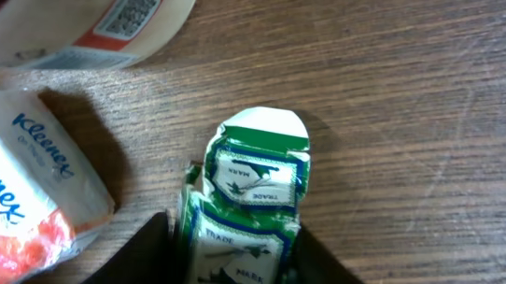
Query: I'm curious how wide the green packet at (x=257, y=159) is. I need it in centimetres. A rough figure will do. Return JSON.
Result: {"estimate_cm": 3}
Query: How far back from the lens is the green packet at (x=257, y=159) (centimetres)? A rough figure will do. Return JSON.
Result: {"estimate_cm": 8}
